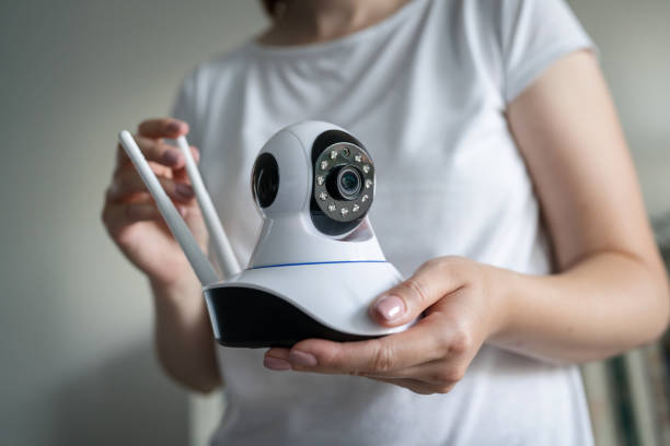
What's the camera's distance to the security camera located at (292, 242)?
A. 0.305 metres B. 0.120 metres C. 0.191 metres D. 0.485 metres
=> D
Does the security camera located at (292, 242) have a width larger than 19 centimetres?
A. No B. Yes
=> A
